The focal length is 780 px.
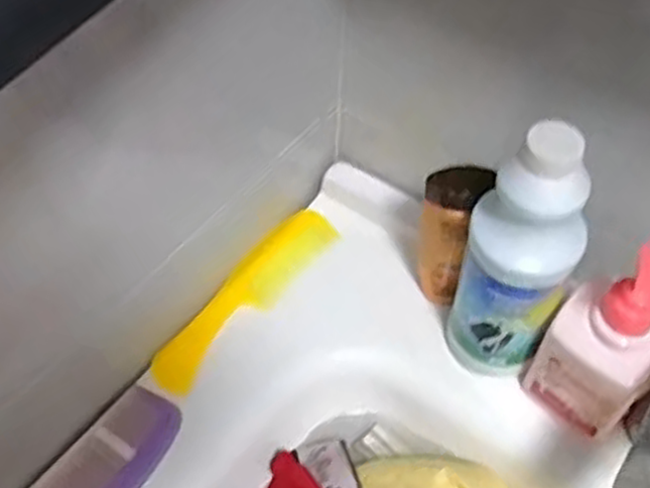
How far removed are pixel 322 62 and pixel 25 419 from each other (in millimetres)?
298

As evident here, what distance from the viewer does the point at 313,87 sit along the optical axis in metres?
0.543

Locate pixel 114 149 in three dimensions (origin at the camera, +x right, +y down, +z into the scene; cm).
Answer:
(-11.0, -4.9, 40.6)

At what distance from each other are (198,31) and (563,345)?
0.276 metres

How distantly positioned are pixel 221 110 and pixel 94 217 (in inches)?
4.12

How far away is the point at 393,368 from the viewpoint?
21.79 inches

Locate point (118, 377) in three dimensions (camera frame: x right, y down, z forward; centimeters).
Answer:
(-13.2, 8.6, 49.8)

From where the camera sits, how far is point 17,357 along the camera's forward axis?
1.398 ft

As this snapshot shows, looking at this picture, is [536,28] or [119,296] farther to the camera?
[536,28]

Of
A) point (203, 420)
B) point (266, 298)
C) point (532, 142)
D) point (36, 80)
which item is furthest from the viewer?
point (266, 298)

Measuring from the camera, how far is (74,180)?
390mm

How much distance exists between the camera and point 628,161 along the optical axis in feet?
1.803

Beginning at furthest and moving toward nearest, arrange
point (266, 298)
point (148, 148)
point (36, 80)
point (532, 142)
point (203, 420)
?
1. point (266, 298)
2. point (203, 420)
3. point (148, 148)
4. point (532, 142)
5. point (36, 80)

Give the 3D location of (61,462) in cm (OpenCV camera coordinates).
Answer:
(-16.3, 13.6, 48.2)

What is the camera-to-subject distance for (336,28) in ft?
1.723

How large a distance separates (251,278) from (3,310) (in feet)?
0.653

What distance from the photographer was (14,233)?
377 mm

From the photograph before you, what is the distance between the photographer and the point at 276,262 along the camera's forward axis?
1.900ft

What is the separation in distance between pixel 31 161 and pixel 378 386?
0.297 m

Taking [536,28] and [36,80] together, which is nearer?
[36,80]

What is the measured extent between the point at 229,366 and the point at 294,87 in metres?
0.195

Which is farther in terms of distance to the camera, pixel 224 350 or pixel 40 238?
pixel 224 350

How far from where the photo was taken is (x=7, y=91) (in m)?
0.313
